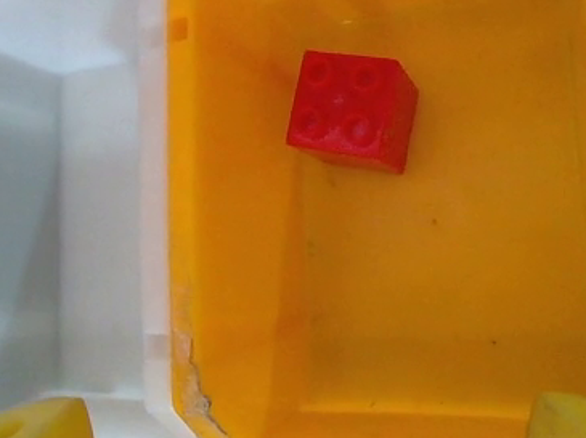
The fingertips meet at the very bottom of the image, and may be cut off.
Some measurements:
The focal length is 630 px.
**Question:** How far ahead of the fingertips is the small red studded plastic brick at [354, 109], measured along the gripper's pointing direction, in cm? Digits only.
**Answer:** 12.3

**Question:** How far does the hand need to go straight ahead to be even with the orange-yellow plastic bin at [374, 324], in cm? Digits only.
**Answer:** 11.6

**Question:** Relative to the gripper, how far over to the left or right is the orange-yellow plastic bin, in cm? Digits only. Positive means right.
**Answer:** 2.6

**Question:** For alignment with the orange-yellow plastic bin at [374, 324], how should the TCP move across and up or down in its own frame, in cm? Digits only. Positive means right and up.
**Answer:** 2.6, -7.2

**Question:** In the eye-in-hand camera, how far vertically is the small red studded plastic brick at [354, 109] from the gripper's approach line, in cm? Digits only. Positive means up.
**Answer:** 0.7

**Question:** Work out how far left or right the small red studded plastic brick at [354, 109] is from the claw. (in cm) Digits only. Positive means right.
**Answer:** 1.6

